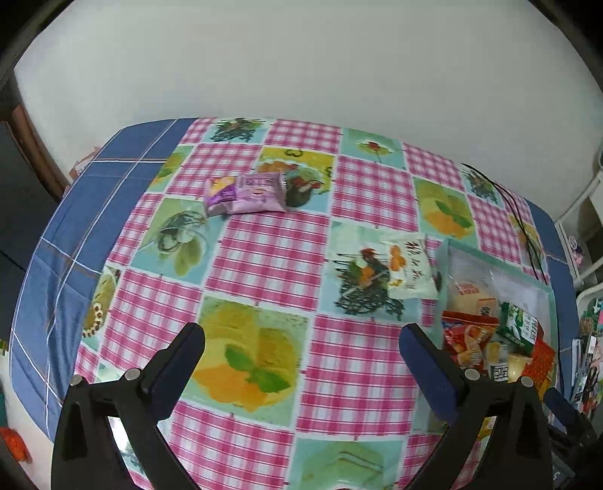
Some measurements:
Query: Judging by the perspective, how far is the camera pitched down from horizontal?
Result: 60 deg
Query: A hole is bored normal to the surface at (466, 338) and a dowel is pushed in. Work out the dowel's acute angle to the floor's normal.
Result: 50 deg
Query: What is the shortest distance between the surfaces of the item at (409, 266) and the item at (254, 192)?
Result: 12 cm
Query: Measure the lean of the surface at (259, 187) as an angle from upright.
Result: 79 deg
